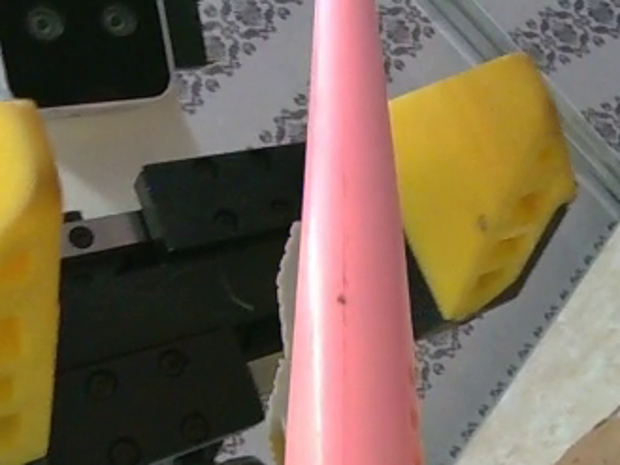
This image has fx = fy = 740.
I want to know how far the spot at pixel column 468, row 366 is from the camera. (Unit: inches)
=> I'd say 34.0 inches.
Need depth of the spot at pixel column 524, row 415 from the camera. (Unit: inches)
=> Looks like 28.3 inches.
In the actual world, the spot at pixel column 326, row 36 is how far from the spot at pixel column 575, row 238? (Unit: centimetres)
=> They're about 87.3 centimetres apart.
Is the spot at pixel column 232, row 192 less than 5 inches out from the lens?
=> nope
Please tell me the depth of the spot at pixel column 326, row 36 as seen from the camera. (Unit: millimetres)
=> Maybe 116 millimetres.
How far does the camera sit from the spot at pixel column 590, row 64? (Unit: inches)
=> Roughly 32.5 inches from the viewpoint.
